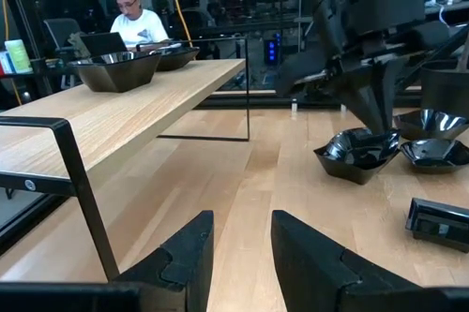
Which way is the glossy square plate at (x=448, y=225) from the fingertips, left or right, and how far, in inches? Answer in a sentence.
The side-to-side move that centers the gripper on the glossy square plate at (x=448, y=225) is 8.9 in to the right.
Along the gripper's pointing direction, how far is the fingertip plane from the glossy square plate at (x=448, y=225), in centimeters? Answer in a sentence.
Looking down the gripper's axis, the fingertips are behind the glossy square plate at (x=448, y=225) by 17.4 cm.
